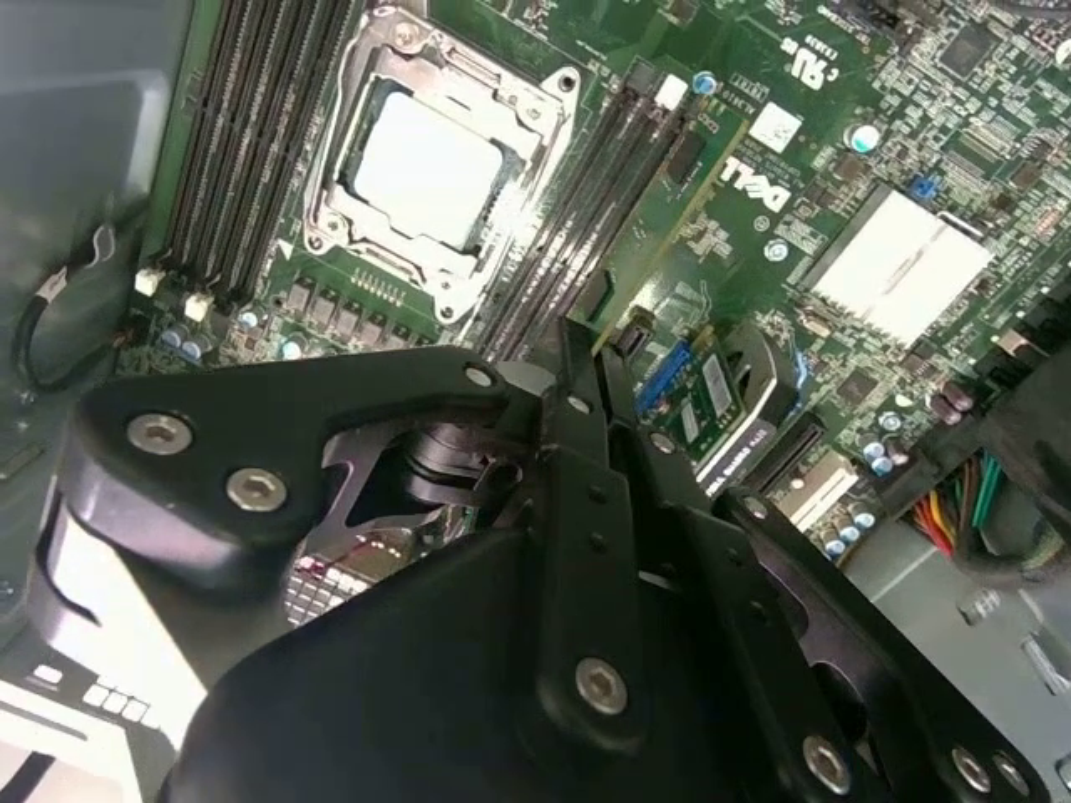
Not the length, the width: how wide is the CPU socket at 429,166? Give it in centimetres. Approx. 7.7 cm
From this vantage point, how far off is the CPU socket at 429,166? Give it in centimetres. Approx. 22.6 cm
